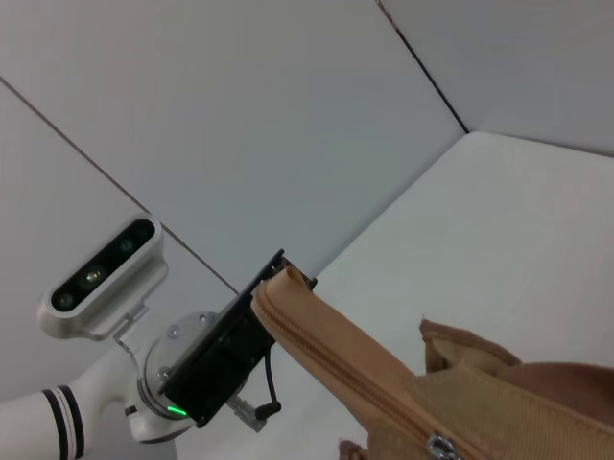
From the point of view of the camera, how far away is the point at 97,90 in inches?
26.84

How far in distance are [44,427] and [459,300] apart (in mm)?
381

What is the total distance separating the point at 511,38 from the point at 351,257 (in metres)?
0.332

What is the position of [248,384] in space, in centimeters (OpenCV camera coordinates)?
(-8.0, 19.1, 72.6)

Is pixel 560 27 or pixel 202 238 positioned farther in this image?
pixel 202 238

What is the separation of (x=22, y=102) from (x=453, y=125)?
0.550 meters

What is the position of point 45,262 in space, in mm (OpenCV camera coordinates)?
(-330, 38, 723)

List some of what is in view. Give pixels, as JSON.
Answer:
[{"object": "zipper", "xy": [335, 369]}]

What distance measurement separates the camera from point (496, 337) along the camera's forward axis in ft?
1.697

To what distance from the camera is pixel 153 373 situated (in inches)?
13.22

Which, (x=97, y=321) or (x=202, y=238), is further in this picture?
(x=202, y=238)

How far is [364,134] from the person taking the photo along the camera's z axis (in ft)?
2.601

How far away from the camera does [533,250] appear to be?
21.97 inches

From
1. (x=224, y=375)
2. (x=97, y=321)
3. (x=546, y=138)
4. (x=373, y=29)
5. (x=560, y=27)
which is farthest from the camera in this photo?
(x=373, y=29)

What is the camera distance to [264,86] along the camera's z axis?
73.7cm

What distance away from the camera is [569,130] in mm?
613

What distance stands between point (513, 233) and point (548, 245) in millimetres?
49

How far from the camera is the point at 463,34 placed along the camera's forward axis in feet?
2.112
